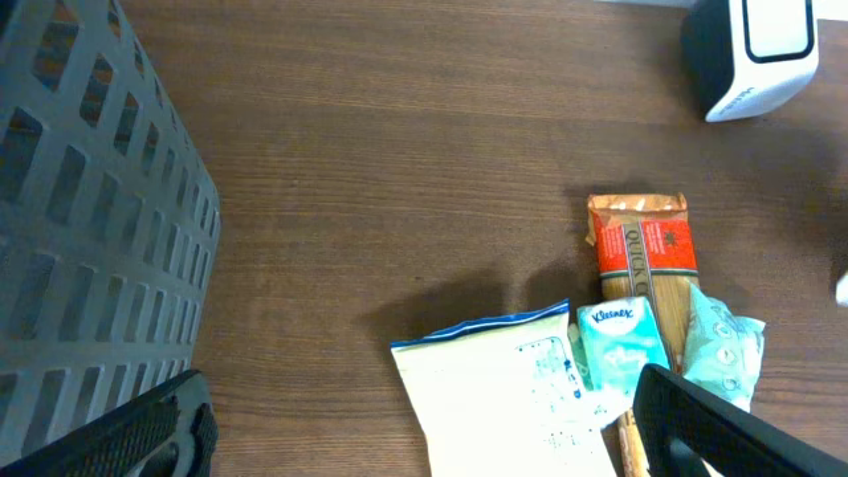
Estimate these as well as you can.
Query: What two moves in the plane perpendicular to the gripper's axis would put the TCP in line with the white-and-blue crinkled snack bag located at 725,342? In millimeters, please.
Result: right: 220 mm, then down: 133 mm
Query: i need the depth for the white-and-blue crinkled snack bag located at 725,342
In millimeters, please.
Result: 312 mm
